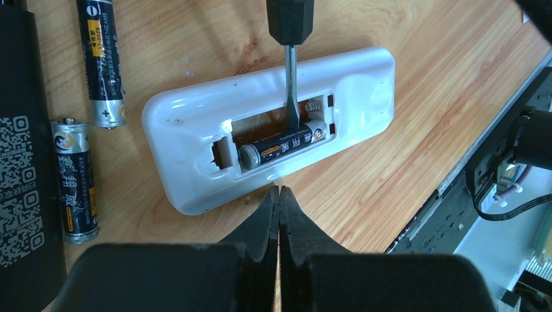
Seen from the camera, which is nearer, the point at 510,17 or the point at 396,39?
the point at 396,39

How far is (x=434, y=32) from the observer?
19.7cm

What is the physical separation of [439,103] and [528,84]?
0.668 ft

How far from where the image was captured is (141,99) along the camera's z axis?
0.103 m

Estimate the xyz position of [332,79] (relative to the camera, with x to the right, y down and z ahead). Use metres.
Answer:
(0.023, -0.036, 0.129)

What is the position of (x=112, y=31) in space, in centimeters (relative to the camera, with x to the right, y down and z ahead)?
(-5.2, -4.0, 8.7)

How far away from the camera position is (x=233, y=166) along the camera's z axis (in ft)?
0.375

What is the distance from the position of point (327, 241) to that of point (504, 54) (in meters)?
0.312

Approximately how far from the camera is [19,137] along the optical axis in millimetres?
74

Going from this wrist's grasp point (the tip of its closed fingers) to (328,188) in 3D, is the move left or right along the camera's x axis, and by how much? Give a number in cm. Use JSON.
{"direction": "right", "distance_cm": 3.1}

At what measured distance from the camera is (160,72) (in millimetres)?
104

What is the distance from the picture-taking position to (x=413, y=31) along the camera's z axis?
0.600ft

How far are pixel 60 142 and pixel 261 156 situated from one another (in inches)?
2.68

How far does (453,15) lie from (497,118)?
166 millimetres

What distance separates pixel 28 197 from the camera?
0.079m

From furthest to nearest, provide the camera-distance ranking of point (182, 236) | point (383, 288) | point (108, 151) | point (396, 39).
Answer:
point (396, 39)
point (182, 236)
point (108, 151)
point (383, 288)

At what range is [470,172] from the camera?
11.50 inches

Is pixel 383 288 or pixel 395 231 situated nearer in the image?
pixel 383 288

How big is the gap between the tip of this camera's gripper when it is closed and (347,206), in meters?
0.068

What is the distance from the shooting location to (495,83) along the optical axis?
0.283 meters

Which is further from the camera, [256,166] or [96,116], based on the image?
[256,166]

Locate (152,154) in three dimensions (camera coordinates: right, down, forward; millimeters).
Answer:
(-47, -2, 102)

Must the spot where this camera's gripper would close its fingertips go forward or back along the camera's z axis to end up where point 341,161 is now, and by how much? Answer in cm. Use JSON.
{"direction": "forward", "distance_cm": 2.9}

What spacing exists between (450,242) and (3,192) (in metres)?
0.369

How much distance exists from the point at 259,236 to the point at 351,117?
0.084 meters

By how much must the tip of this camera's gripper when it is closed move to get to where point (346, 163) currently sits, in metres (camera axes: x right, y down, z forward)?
(0.044, -0.014, 0.032)

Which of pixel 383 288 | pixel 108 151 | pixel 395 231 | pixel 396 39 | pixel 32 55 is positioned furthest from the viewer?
pixel 395 231
